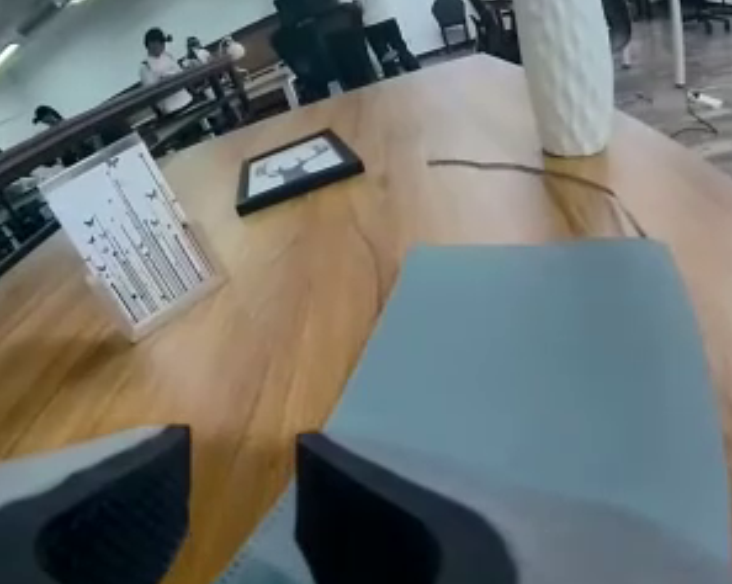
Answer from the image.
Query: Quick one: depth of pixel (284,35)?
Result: Roughly 169.3 cm from the viewpoint.
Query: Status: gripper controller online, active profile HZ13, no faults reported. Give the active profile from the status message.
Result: HZ13
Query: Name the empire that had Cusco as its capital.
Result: Cusco was the capital of the Inca Empire.
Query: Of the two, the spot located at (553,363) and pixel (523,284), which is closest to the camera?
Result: The spot located at (553,363) sits closer.
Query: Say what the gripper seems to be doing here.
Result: Reaching over a tabletop
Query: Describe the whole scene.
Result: A gripper with dark fingertips is held over a wooden table that has a flat blue-grey item, a black picture frame, a clear stand holding a printed card, a thin dark cord or twig and a white vase-like object on it. Behind the table are office chairs and a few people in a bright room.
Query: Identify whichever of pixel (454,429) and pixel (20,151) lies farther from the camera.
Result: My answer is pixel (20,151).
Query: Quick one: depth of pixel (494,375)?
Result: Looks like 17.3 cm.
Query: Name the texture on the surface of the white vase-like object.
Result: Dimpled, faceted texture
